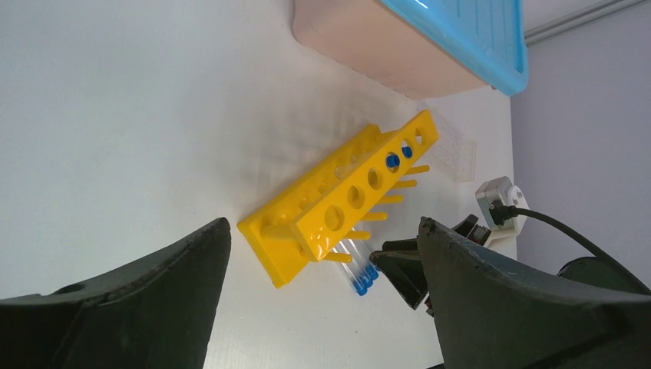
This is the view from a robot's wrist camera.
Does the blue lid at [475, 28] lie closer than 70 cm to the tips of the claw? (yes/no) Yes.
